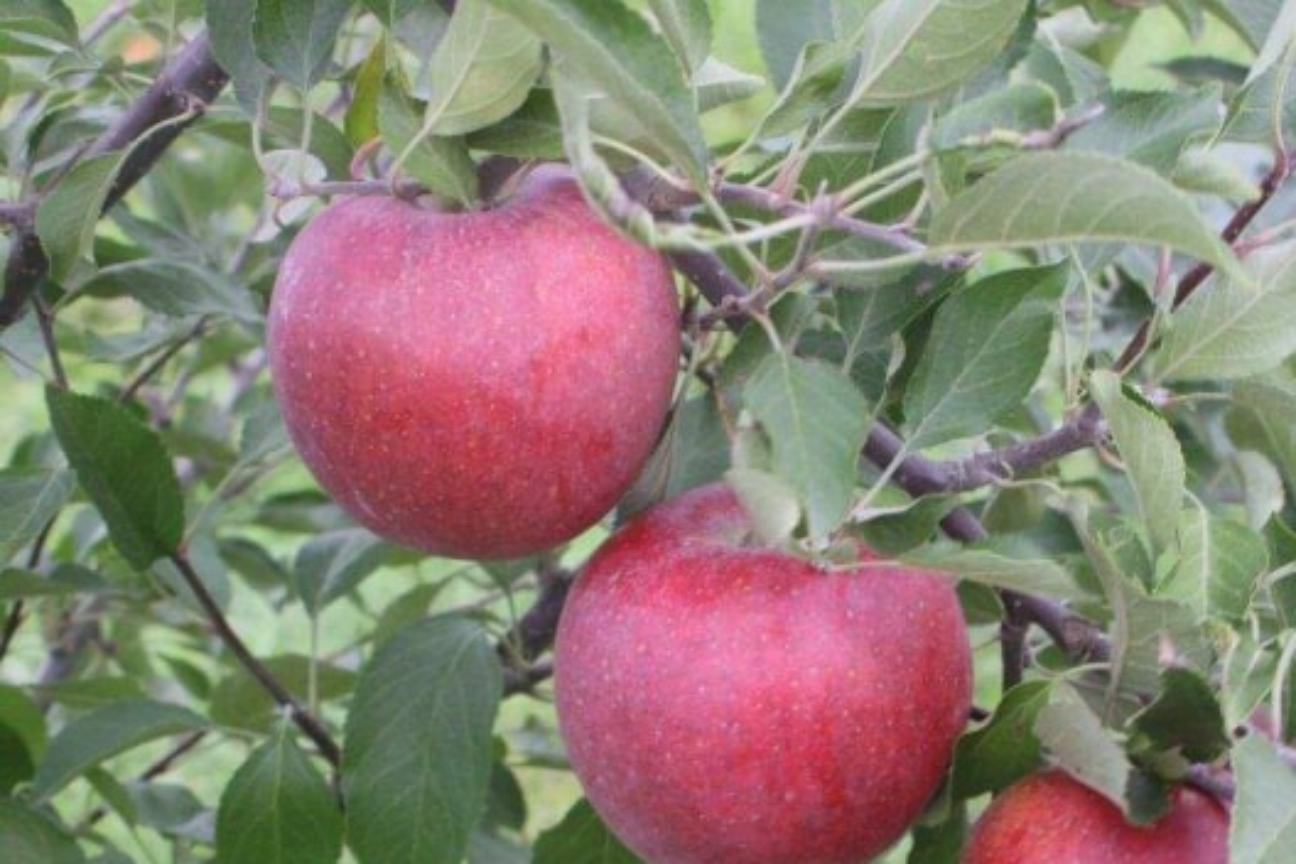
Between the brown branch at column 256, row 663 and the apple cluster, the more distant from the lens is the brown branch.
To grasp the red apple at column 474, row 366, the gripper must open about 3.1 inches.
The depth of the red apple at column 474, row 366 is 21.9 inches.
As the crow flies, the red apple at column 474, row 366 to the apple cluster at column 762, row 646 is 3.1 inches.
